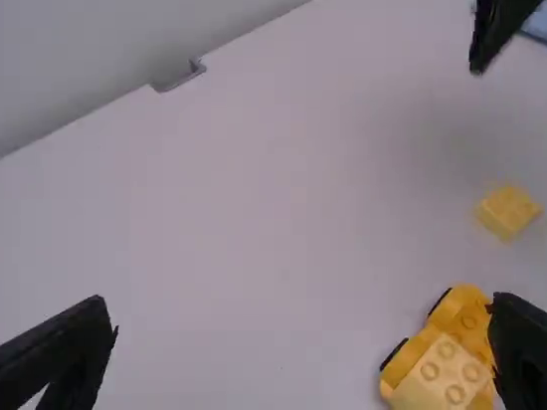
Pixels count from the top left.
Is the pale yellow block at pixel (440, 378) on the gripper's right or left side?
Answer:
Pretty sure it's right.
How far in front of the tool tip does the pale yellow block at pixel (440, 378) sit along the approach axis, ignoring sideways offset? A rough figure will do.
Answer:
About 0.07 m along the axis.
